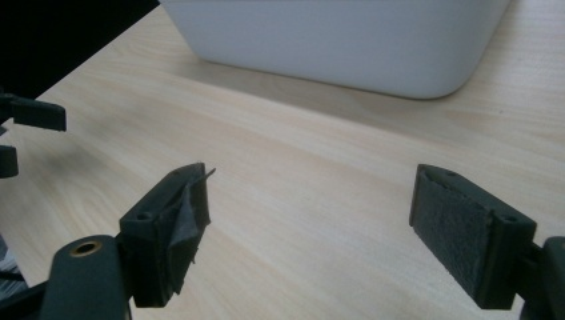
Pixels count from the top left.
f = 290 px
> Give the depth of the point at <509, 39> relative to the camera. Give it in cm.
22.2 cm
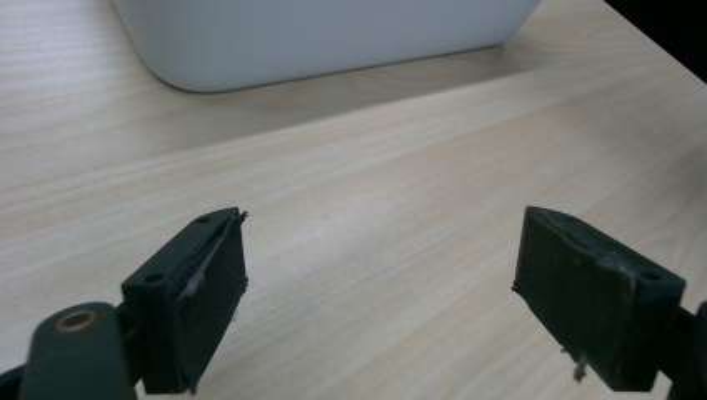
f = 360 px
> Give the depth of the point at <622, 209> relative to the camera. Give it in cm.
25.7 cm
